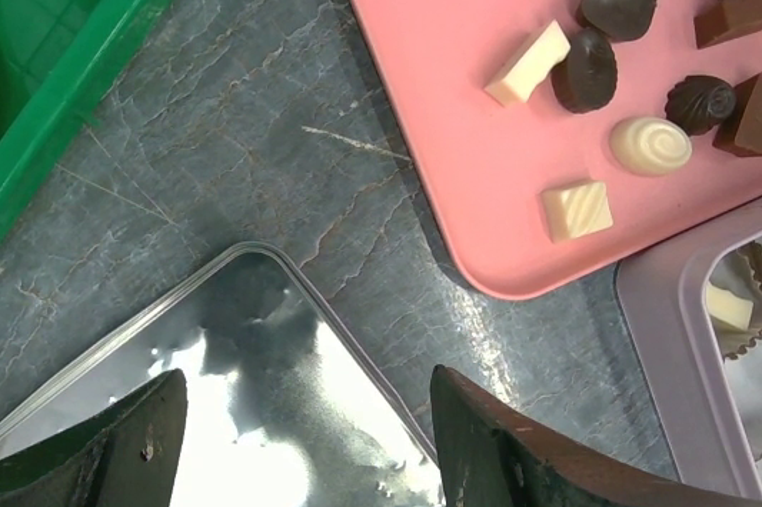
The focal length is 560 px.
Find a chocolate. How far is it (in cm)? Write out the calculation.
Location: (701, 100)
Edge pixels: (680, 83), (720, 123)
Size in pixels = √((720 − 680)² + (123 − 83)²) = 57 px
Real size ≈ 2.7 cm
Distance from the camera = focal length × real size ÷ size in pixels = 560 × 2.7 ÷ 57 = 26.5 cm
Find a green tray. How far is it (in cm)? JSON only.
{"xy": [53, 30], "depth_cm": 24.4}
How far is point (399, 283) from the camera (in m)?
0.276
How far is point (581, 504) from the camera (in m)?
0.066
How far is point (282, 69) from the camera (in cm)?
25.8
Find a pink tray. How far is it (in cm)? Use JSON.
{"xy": [443, 26], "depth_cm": 25.9}
